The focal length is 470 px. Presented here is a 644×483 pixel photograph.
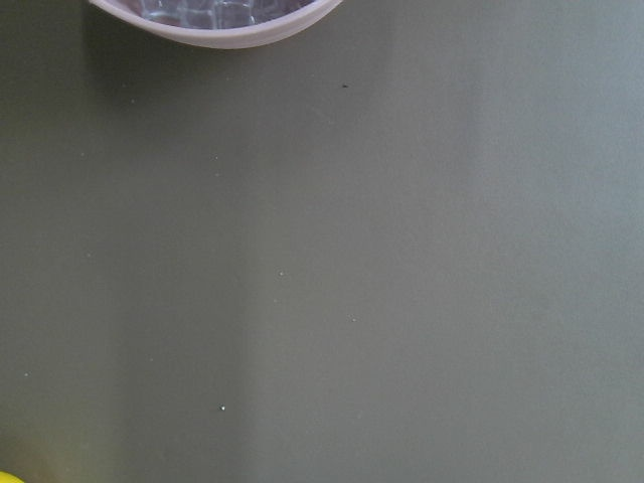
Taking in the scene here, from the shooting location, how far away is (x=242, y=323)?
321 mm

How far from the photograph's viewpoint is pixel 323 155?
0.314m

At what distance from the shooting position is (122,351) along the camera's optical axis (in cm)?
32.1

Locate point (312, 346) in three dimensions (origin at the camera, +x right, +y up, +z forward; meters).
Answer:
(-0.008, -0.074, 0.322)

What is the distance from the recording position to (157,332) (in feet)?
1.051

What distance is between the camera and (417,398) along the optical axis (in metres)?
0.325

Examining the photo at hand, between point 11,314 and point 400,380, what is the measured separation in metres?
0.272

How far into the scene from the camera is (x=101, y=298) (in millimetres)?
318

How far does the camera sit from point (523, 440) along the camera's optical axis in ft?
1.075

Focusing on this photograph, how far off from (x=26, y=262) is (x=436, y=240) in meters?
0.280

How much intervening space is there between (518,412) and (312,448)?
0.482 ft

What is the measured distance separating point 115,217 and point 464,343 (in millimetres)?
254

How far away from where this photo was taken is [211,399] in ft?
1.062

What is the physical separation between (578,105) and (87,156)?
0.333m

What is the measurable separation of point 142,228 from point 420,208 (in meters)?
0.189

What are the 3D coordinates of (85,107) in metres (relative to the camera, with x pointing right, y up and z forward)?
(-0.159, 0.089, 0.310)

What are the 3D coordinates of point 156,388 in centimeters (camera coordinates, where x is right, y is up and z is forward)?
(-11.6, -10.3, 32.3)

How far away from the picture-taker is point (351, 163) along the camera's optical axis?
31.5 centimetres
